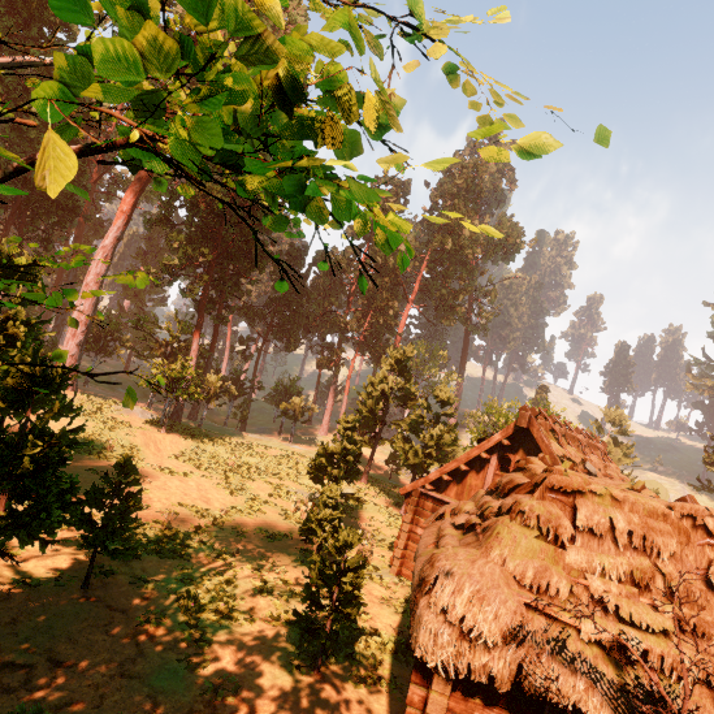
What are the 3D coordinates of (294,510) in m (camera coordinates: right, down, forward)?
(-3.45, 8.52, 22.65)

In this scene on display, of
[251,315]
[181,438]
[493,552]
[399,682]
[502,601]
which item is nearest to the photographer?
[502,601]

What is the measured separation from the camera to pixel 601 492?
7927 mm

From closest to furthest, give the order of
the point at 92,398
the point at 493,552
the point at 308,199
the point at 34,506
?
the point at 308,199 → the point at 493,552 → the point at 34,506 → the point at 92,398

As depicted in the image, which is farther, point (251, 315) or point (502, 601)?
point (251, 315)

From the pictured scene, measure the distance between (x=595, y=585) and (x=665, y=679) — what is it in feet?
4.62

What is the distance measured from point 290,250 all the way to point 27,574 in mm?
46925

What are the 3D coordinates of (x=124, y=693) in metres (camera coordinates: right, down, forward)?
(-4.80, 6.95, 8.32)

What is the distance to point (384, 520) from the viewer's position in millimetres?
25166

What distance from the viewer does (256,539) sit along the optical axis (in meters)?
17.9

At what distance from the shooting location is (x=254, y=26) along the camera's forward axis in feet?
7.09

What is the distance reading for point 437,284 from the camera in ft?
199

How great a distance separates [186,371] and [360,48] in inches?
1304

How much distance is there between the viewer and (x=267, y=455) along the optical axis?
32.2 meters

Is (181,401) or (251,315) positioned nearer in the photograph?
(181,401)

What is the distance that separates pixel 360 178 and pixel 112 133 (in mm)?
53968

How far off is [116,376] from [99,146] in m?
55.5

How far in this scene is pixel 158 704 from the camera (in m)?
8.29

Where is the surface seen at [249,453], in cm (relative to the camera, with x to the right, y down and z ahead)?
(-824, 741, 3159)

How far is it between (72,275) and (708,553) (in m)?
56.0

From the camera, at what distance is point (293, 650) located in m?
10.8

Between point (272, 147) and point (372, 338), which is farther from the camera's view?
point (372, 338)

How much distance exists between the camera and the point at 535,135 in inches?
78.7
